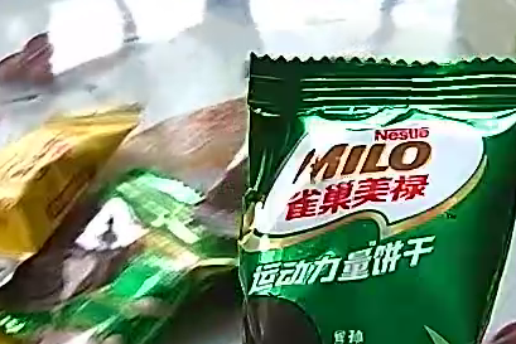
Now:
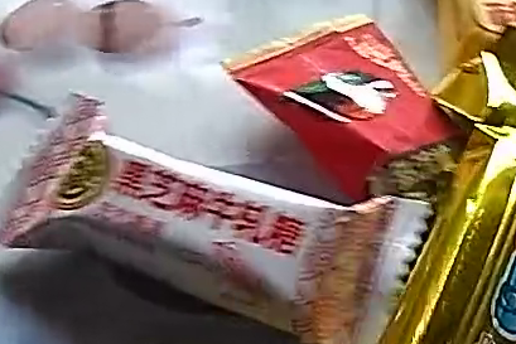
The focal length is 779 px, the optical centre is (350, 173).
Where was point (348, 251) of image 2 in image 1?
out of view
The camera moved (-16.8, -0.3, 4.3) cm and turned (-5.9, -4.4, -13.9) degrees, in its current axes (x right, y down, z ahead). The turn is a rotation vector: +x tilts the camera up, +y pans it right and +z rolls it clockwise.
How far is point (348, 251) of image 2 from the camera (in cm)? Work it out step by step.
Same point in image 1: out of view, so can't triangulate
Depth: about 13.0 cm
